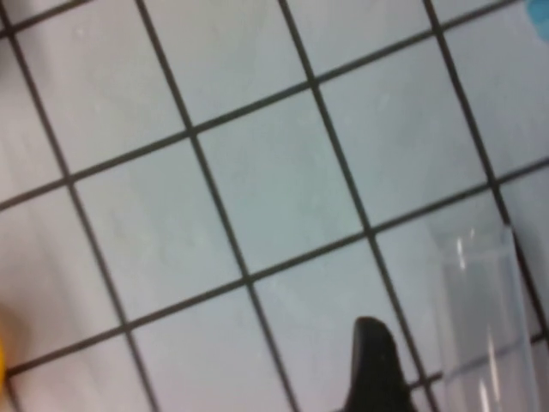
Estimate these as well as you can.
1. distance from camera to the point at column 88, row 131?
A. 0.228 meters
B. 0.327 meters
A
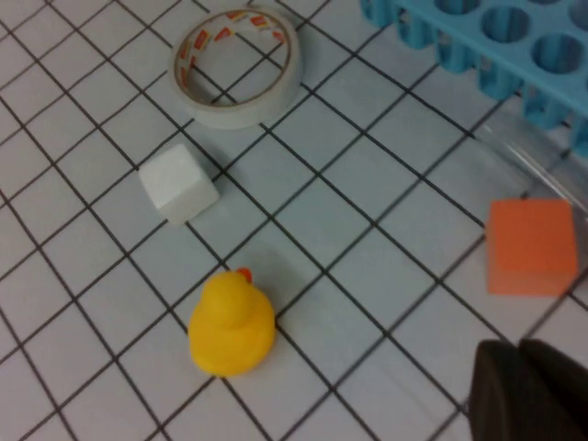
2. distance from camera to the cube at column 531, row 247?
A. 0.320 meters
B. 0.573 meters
A
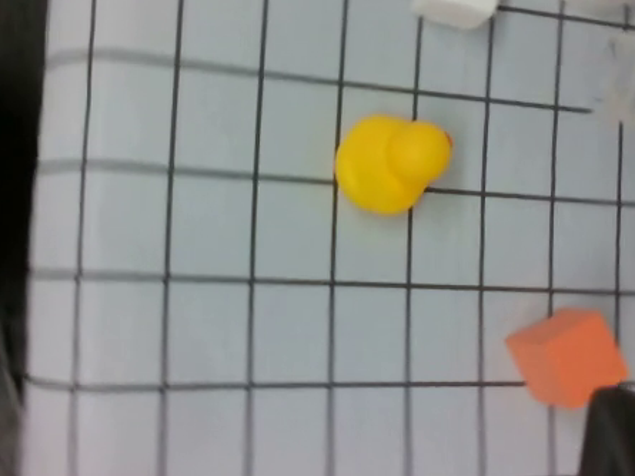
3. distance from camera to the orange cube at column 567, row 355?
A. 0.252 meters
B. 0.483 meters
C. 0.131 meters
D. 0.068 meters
B
